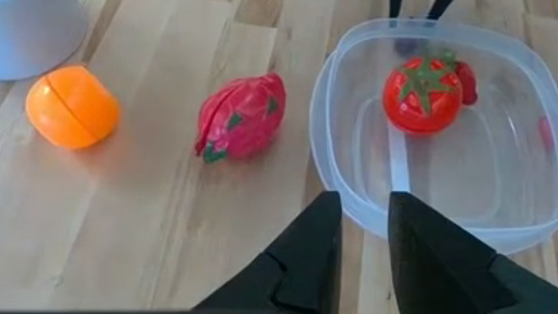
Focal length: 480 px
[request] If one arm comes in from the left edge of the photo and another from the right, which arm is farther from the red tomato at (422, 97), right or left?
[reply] Left.
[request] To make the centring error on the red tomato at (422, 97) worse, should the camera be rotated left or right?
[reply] Left.
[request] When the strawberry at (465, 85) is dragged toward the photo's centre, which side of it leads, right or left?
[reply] Left.
